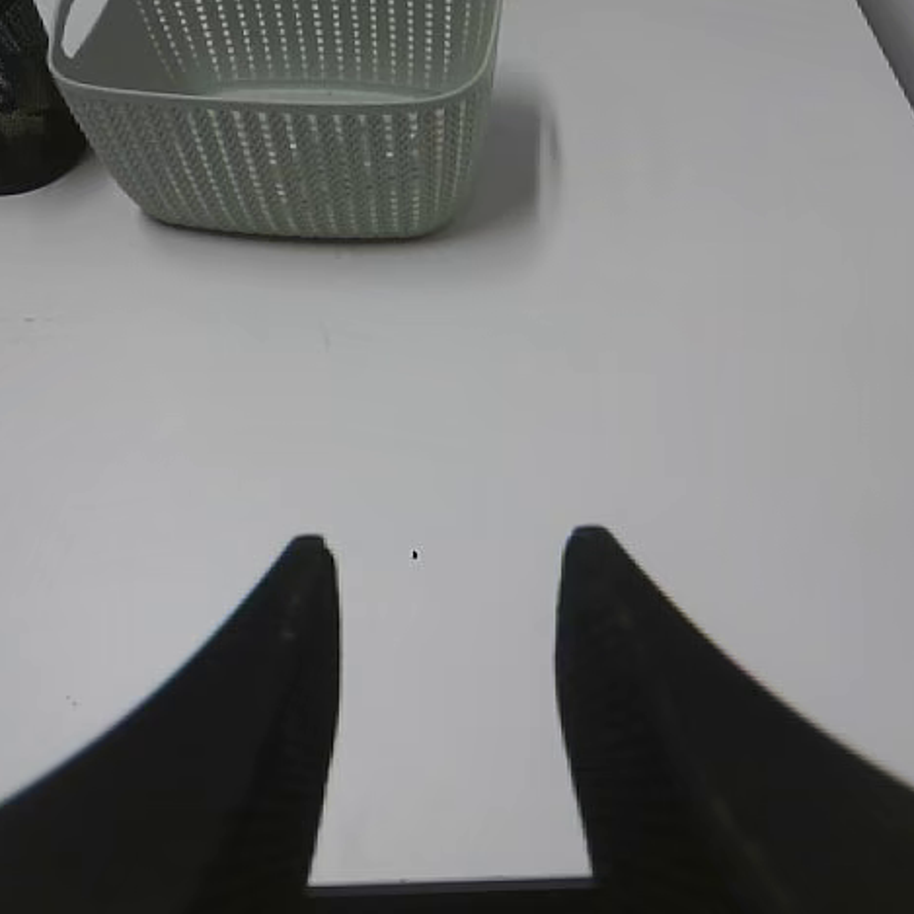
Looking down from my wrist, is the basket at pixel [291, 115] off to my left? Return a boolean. True
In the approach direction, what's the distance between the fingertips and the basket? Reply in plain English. The gripper's remaining advance to be level with the basket is 12.5 inches.
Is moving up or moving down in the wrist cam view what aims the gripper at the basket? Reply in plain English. Going by the hand-eye camera, the hand must shift toward the basket up.
